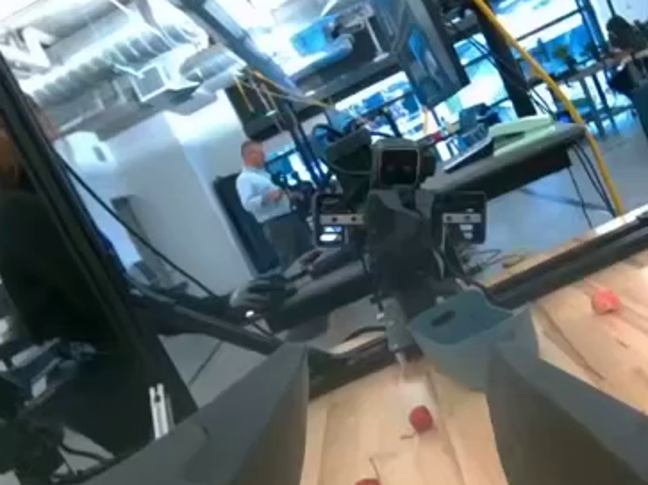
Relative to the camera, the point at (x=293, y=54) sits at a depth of 203 inches.
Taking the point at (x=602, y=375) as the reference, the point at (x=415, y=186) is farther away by 5 inches.
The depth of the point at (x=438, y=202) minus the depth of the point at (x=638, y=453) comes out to 22 inches.
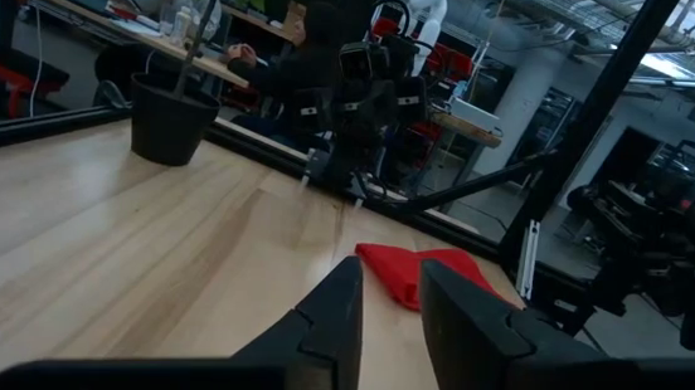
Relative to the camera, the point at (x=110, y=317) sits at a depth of 12 inches.
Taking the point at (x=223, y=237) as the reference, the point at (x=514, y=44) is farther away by 191 inches.
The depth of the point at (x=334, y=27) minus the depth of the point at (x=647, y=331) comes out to -44 inches.
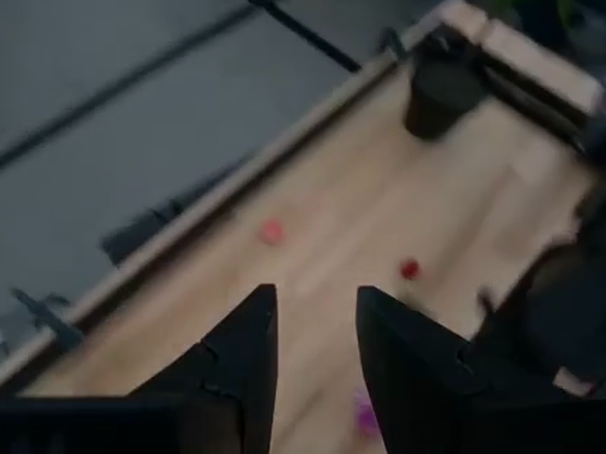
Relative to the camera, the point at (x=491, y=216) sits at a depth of 27 inches.
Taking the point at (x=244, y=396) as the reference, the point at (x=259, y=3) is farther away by 86 inches.
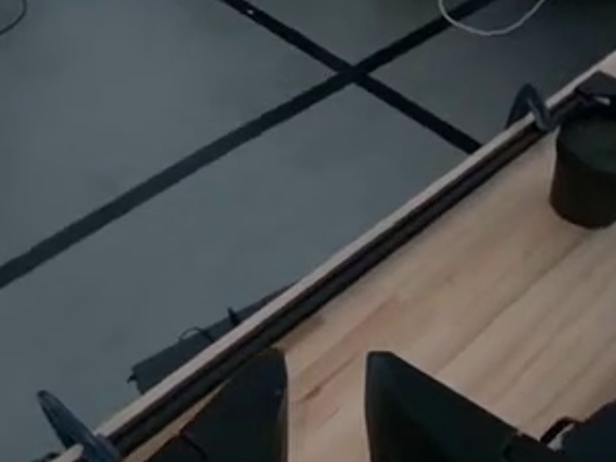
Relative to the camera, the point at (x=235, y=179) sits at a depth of 83 inches.
